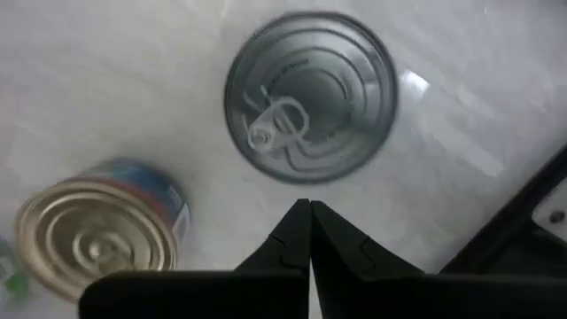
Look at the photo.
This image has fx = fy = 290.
To face the gold tin at (98,238) head-on, the hand should translate 11.3 cm left and 3.9 cm down.
Measured in the wrist cam image, the silver pull-tab tin at (310,96)'s vertical distance from the end effector's aim line is 3.2 cm up.
Looking down the gripper's axis, the fingertips are behind the silver pull-tab tin at (310,96) by 7.6 cm.
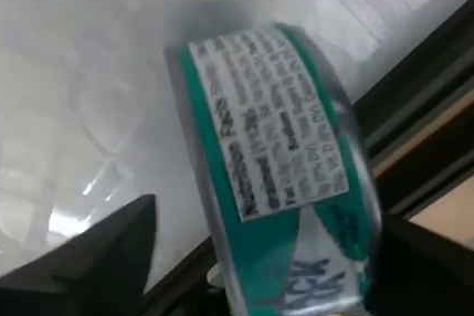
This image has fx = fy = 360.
To face the teal-labelled can at (288,159) head-on, the hand should translate 0.4 cm right and 2.9 cm up.
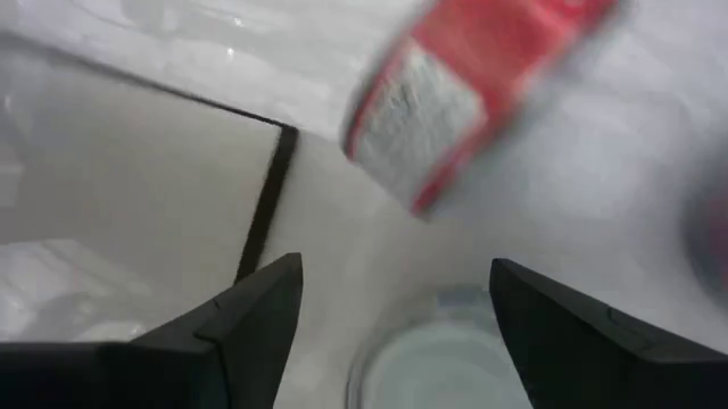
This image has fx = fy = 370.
To face the pale round can at (444,364) head-on, the hand should translate 1.9 cm right and 4.8 cm down.
